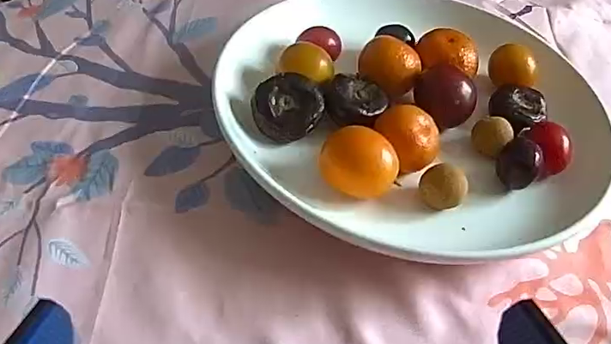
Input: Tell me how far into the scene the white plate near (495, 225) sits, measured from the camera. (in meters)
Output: That's 0.269 m.
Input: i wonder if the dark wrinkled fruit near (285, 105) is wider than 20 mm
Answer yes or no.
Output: Yes
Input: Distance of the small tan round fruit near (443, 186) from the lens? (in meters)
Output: About 0.265 m from the camera.
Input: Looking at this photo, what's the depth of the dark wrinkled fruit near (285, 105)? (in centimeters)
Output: Looks like 29.6 cm.
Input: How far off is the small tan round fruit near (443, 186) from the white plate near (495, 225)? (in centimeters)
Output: My estimate is 3.9 cm.
